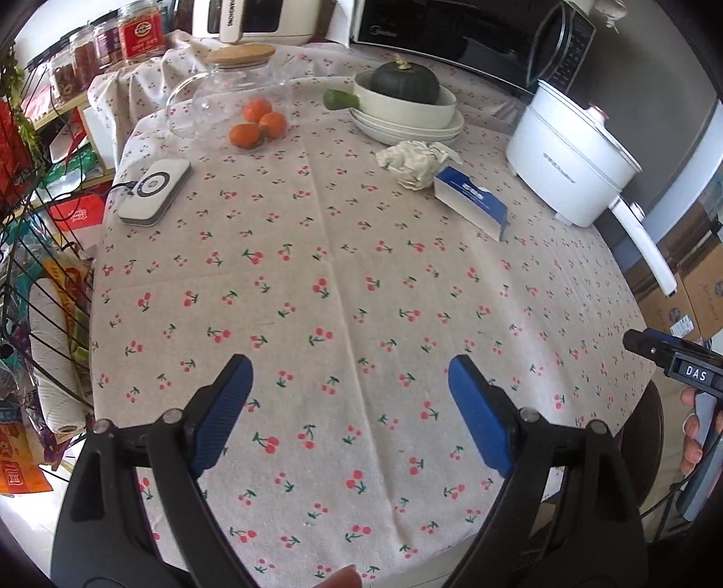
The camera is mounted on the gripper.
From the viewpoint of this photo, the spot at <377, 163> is 32.2 cm away.
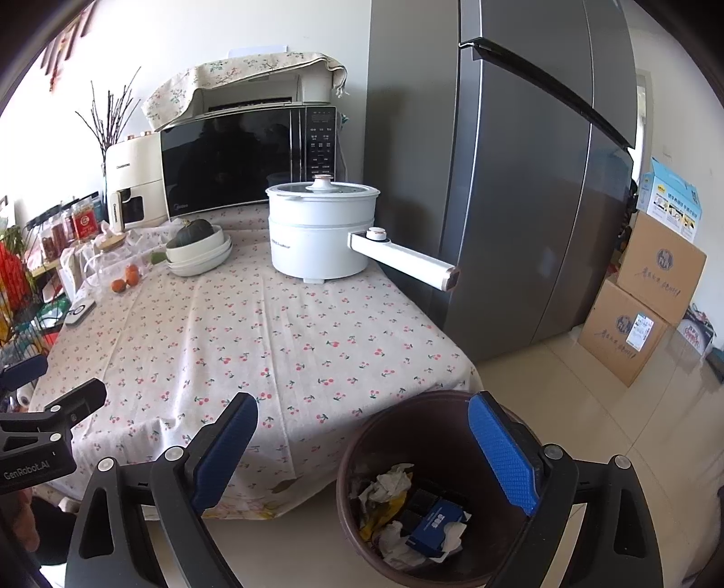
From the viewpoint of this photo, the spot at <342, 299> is 49.8 cm away.
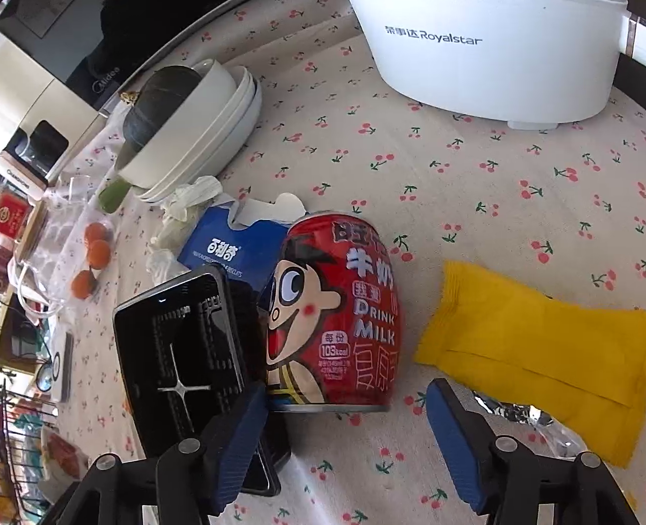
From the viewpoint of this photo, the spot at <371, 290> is 12.0 cm away.
